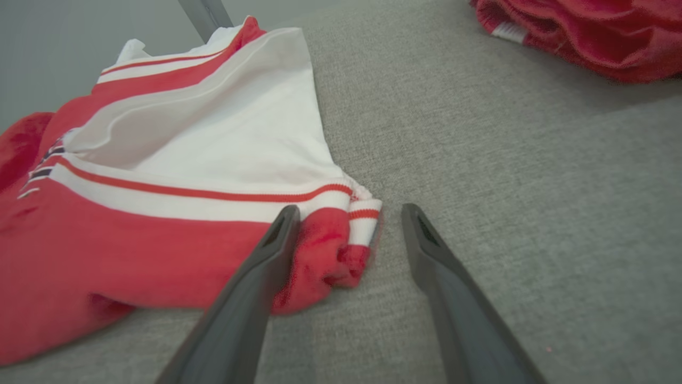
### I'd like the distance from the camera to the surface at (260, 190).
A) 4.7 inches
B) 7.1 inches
A)

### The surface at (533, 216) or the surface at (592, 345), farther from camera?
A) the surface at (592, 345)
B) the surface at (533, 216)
B)

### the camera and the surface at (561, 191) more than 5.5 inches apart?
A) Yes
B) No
B)

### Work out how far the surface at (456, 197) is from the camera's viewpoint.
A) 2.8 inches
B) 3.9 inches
B)

